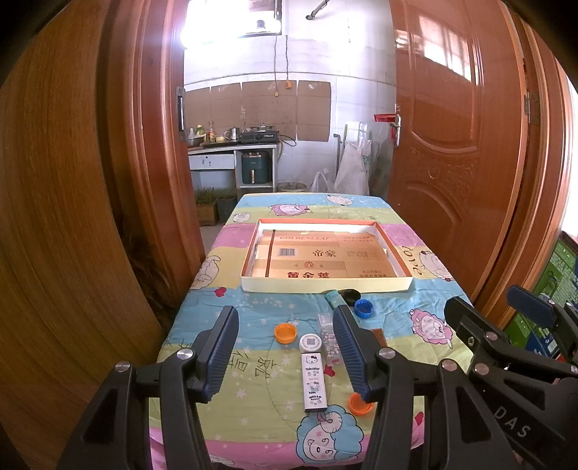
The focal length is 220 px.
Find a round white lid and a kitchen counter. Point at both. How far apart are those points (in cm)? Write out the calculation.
Round white lid: at (310, 341), depth: about 27.7 cm
Kitchen counter: at (231, 148), depth: about 161.7 cm
Offset across the image: about 107.5 cm
Depth offset = 161.7 - 27.7 = 134.0 cm
Distance = sqrt(offset across the image^2 + depth offset^2) = sqrt(107.5^2 + 134.0^2) = 171.8 cm
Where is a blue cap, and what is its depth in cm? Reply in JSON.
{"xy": [364, 307], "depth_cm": 33.3}
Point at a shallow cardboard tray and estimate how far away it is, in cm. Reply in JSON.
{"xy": [325, 285], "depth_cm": 35.5}
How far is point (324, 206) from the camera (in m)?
0.704
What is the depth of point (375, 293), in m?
0.361
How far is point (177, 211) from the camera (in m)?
0.341
